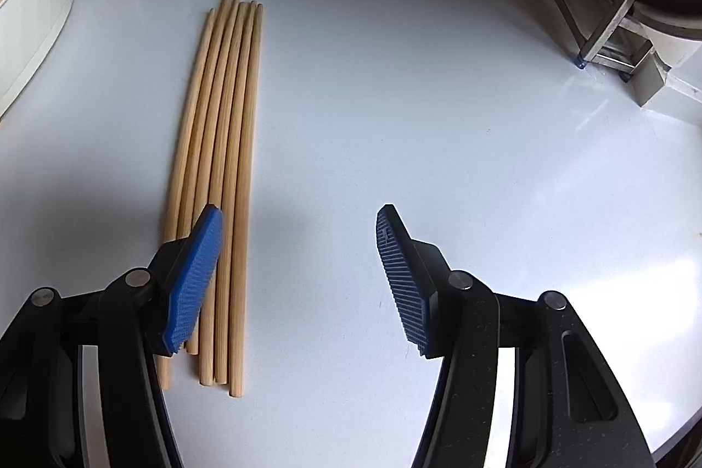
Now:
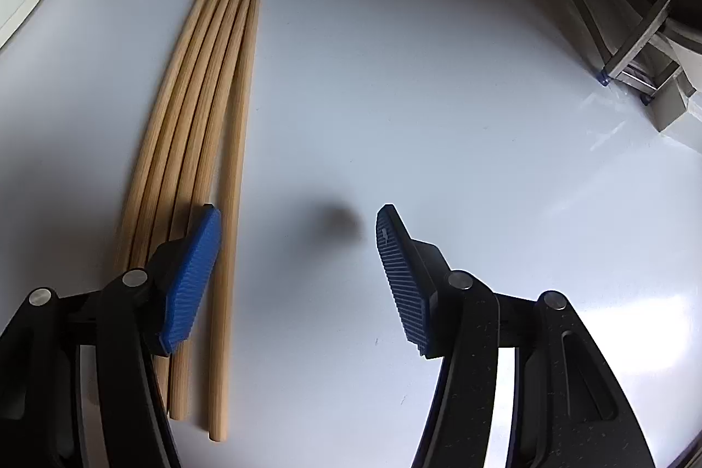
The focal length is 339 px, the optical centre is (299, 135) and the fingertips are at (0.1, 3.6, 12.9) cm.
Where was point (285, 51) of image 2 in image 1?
[289, 68]
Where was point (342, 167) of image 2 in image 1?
[344, 170]
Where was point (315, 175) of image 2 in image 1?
[321, 177]
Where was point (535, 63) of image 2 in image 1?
[515, 55]
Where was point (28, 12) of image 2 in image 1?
[48, 49]
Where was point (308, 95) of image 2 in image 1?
[309, 107]
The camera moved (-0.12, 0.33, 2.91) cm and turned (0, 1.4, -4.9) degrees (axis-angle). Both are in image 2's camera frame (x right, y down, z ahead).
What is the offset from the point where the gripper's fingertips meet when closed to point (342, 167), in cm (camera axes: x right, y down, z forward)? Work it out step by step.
In image 1: (344, 170)
Lens distortion: small
Without the rotation = (344, 170) rotated by (0, -1.4, 4.9) degrees = (332, 173)
Parallax in x = 332 - 342 = -10 px
Pixels from centre = 332 - 299 = 33 px
Depth = (focal length · move right - pixels from centre · move ahead) / parallax = (339 · (-0.12) - 33 · 2.91) / (-10) = (-40.68 - 96.03) / (-10) = -136.71 / (-10) = 13.7 cm
Right of the camera = (x - centre x) · depth / focal length = (342 - 299) · 13.7 / 339 = 1.7 cm
Down from the camera = (y - centre y) · depth / focal length = (167 - 135) · 13.7 / 339 = 1.3 cm
Offset = (right, down, depth) - fingertips = (1.7, 1.3, 13.7) - (0.1, 3.6, 12.9) = (1.6, -2.3, 0.8) cm
Between the fingers? no
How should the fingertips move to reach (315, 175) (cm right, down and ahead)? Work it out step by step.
In image 1: (321, 177)
Lens distortion: small
Without the rotation = (321, 177) rotated by (0, -1.4, 4.9) degrees = (309, 178)
Parallax in x = 309 - 315 = -6 px, too small to triangulate
Depth ≈ 14.1 cm
Right of the camera = (x - centre x) · depth / focal length = (315 - 299) · 14.1 / 339 = 0.7 cm
Down from the camera = (y - centre y) · depth / focal length = (175 - 135) · 14.1 / 339 = 1.7 cm
Offset = (right, down, depth) - fingertips = (0.7, 1.7, 14.1) - (0.1, 3.6, 12.9) = (0.6, -1.9, 1.2) cm
Between the fingers? no
